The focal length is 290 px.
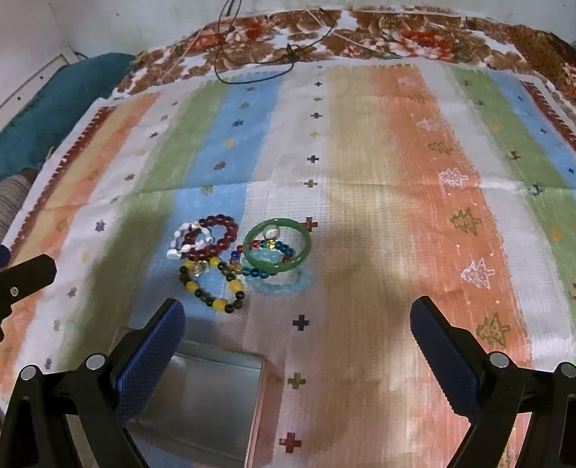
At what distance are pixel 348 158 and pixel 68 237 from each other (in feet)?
1.586

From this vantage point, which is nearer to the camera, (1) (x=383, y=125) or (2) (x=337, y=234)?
(2) (x=337, y=234)

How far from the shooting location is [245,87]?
564 millimetres

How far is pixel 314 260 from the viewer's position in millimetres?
296

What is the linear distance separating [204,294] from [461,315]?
0.866ft

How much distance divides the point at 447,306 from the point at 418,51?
654 mm

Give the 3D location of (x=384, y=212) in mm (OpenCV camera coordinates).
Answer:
(111, -24, 314)

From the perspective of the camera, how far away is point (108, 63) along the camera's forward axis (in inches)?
28.53

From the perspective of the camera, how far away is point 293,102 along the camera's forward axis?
1.613ft

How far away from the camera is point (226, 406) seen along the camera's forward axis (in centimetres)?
21.9

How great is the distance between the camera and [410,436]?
0.177m

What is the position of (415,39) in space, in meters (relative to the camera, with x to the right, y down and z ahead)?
(0.337, -0.525, 0.577)

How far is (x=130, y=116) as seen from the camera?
60.7 centimetres

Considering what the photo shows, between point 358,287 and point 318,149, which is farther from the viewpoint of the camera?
point 318,149

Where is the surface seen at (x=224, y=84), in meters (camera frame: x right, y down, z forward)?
(-0.154, -0.353, 0.598)

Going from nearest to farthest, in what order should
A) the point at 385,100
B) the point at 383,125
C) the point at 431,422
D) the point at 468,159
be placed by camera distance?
the point at 431,422
the point at 468,159
the point at 383,125
the point at 385,100

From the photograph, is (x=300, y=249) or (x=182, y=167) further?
(x=182, y=167)

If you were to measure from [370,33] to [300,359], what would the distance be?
79.4 centimetres

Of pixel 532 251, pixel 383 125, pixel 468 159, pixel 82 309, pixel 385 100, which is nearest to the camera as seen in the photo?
pixel 532 251

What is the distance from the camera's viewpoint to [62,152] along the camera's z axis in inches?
23.09

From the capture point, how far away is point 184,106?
1.847 feet

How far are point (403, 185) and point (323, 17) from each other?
67.2 cm

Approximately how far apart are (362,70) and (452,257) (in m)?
0.470
